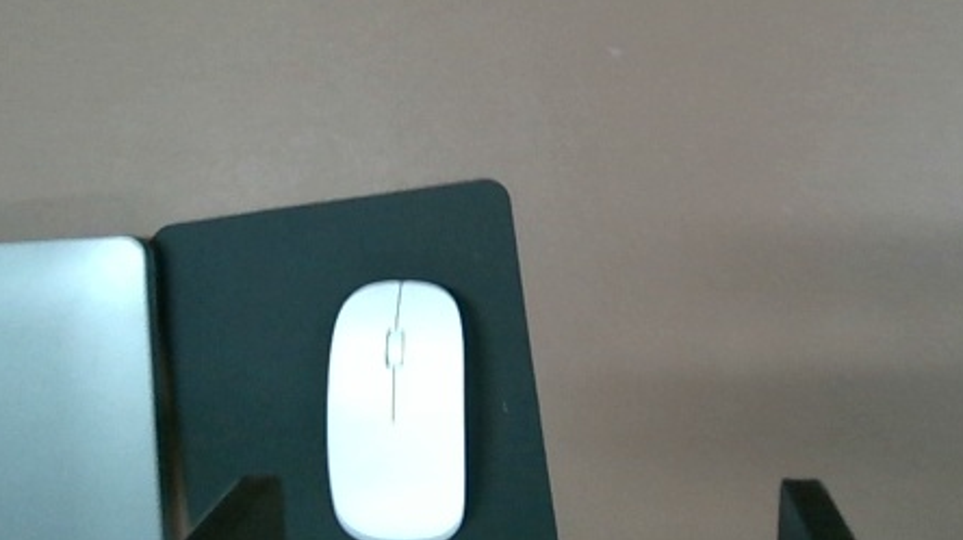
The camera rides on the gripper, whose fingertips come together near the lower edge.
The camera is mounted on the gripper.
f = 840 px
**Question:** Depth of the mouse from the viewer? Answer in mm. No need to be exact. Digits only.
**Answer:** 354

**Question:** To get my fingers lined up with the mouse, which way and how far do I move sideways? Answer in mm. No need to be exact.
**Answer:** left 69

